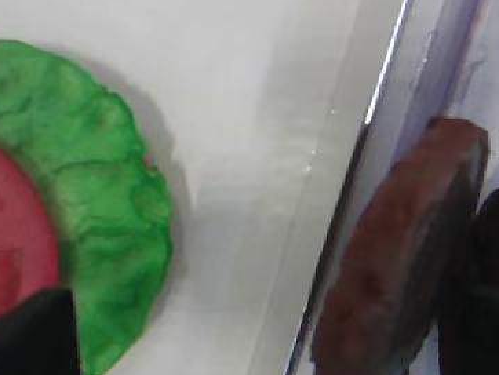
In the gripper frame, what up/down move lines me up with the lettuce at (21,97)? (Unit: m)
0.022 up
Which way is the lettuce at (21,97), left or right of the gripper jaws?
left
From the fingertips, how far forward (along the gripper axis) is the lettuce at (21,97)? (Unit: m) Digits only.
0.090
